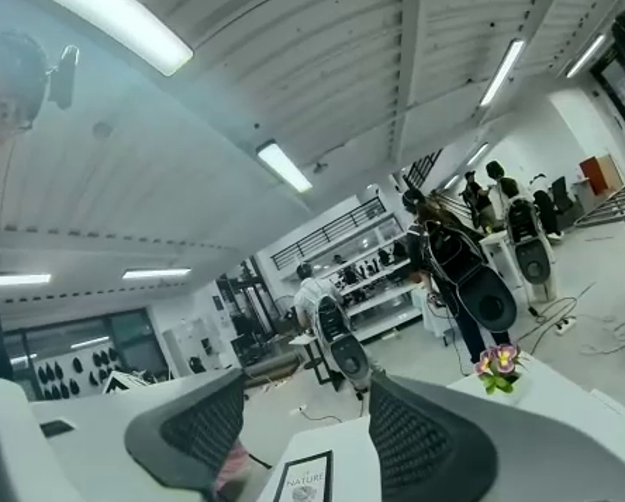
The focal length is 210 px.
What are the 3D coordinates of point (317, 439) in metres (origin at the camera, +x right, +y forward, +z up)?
(0.017, 0.552, -0.623)

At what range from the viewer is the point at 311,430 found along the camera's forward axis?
24.32 inches

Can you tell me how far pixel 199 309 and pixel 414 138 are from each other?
5.566m

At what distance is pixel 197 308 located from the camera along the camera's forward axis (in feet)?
13.707

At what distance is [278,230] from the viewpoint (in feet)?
14.478

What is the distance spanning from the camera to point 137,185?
1793mm

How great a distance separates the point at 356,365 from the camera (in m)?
1.897

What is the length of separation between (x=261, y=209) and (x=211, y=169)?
1.404 meters

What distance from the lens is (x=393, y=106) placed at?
8.525ft

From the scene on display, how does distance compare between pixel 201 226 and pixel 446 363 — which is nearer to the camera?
pixel 446 363

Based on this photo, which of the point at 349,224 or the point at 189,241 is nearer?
the point at 189,241

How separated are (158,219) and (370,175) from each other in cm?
373.3

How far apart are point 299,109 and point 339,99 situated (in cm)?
50.1

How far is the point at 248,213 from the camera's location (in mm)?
3502

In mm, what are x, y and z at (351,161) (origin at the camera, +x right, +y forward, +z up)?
(676, 3602, 1581)

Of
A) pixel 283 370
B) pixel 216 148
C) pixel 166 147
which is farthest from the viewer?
pixel 283 370

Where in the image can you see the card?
(306, 484)

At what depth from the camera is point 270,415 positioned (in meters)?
2.327
